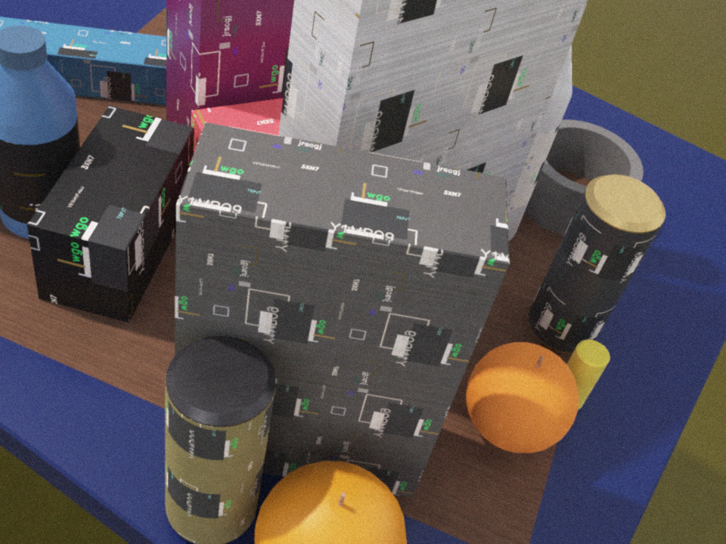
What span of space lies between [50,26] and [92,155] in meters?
0.210

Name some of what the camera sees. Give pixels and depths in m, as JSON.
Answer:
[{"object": "can", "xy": [595, 261], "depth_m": 0.582}]

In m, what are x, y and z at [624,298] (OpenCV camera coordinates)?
(0.205, 0.021, 0.702)

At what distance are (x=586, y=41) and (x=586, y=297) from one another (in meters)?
1.961

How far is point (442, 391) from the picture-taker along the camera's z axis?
47.1 cm

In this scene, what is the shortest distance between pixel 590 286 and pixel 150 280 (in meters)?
0.305

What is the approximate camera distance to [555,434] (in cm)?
55.4

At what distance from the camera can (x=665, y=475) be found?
149.6 cm

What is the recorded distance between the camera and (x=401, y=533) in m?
0.473

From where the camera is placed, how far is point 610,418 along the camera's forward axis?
621 millimetres

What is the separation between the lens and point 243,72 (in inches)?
25.91

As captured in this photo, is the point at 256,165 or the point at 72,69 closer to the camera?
the point at 256,165

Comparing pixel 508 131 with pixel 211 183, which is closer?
pixel 211 183

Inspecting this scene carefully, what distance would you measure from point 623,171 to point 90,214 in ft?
1.436

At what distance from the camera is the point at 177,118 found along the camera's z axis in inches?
28.22

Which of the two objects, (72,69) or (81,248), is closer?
(81,248)

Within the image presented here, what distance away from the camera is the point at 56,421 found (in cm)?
55.0

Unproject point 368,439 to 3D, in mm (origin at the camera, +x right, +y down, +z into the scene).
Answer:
(3, 96, 510)
